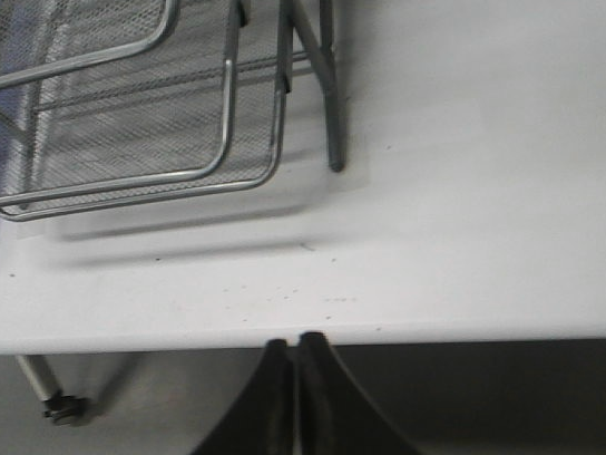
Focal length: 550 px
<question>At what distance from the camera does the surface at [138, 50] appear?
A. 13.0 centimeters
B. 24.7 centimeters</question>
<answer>B. 24.7 centimeters</answer>
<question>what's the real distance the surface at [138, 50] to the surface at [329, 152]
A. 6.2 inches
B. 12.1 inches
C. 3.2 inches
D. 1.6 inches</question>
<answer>A. 6.2 inches</answer>
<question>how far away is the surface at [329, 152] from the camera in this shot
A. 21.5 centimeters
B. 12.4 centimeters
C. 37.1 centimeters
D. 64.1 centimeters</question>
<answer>C. 37.1 centimeters</answer>
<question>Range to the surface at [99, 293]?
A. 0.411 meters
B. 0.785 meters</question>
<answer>A. 0.411 meters</answer>
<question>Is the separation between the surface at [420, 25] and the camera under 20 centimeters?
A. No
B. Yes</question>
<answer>A. No</answer>
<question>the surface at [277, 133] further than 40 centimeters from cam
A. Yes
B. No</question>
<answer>B. No</answer>
